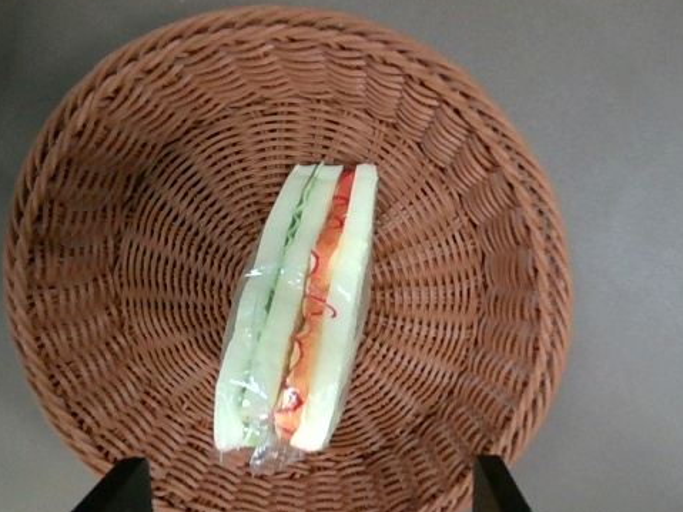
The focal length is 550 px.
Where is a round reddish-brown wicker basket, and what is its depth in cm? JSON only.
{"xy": [94, 223], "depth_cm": 30.7}
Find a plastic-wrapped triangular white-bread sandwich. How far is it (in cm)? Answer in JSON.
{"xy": [297, 313], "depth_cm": 23.2}
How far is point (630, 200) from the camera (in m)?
0.32
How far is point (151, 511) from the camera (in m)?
0.15
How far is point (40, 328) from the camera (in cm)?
29.5
